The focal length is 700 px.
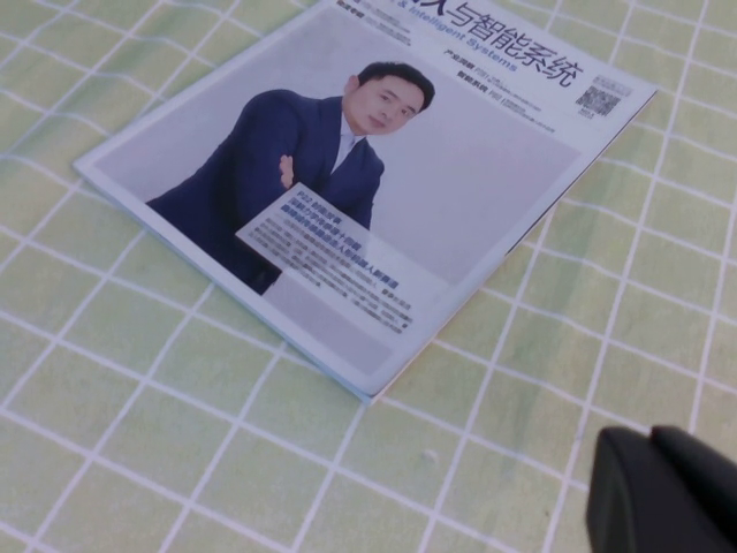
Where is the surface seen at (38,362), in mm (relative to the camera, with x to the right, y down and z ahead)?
(-152, 33, 327)

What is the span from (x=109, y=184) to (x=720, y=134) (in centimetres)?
36.9

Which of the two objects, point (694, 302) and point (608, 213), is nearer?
point (694, 302)

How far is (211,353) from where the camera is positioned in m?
0.336

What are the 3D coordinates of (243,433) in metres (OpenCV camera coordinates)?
(-0.056, 0.064, 0.317)

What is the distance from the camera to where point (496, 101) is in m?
0.442

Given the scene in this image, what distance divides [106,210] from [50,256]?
0.038 m

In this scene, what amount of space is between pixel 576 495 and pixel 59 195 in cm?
30.2

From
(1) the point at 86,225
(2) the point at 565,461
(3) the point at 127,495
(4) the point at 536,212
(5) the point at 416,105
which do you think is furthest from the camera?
(5) the point at 416,105

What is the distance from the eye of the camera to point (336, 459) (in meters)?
0.315

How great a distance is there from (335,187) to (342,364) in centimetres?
11.1

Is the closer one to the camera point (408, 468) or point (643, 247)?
point (408, 468)

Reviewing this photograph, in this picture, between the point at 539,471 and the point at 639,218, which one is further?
the point at 639,218

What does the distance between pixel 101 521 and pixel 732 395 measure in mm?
299

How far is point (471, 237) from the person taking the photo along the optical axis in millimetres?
384

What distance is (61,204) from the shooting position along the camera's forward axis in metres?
0.375

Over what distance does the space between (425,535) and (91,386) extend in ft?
0.541

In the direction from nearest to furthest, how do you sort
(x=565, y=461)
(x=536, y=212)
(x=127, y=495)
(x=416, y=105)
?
(x=127, y=495) → (x=565, y=461) → (x=536, y=212) → (x=416, y=105)

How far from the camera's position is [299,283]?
0.360 meters

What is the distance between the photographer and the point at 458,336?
35.2 cm

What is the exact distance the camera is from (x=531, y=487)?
315 millimetres

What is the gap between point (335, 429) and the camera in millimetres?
322

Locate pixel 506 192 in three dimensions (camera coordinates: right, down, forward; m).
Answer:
(0.080, -0.057, 0.403)
